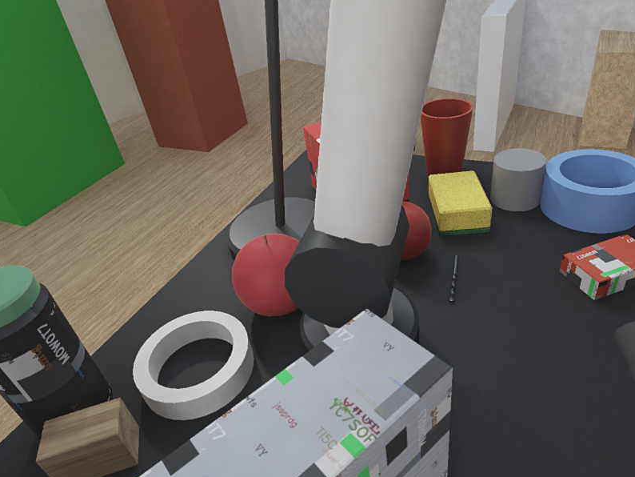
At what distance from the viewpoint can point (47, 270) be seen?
2073 millimetres

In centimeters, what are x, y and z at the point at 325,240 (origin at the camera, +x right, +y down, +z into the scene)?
(0.5, 0.1, 31.8)

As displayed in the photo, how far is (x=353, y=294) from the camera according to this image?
330 millimetres

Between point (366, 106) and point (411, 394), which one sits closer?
point (411, 394)

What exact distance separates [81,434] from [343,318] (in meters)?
0.208

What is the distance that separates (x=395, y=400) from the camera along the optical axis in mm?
207

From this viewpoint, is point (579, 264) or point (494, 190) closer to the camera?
point (579, 264)

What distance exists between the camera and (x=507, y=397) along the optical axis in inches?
14.28

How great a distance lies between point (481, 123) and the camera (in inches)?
91.24

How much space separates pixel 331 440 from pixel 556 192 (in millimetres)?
430

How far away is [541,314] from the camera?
1.391 ft

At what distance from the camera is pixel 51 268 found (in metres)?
2.079

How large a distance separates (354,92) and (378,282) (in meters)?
0.126

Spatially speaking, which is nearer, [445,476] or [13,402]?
[445,476]

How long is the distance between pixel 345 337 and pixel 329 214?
10.0cm

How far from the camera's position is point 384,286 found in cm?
31.6

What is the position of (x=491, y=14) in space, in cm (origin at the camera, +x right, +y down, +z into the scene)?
(75.5, -97.0, 202.7)
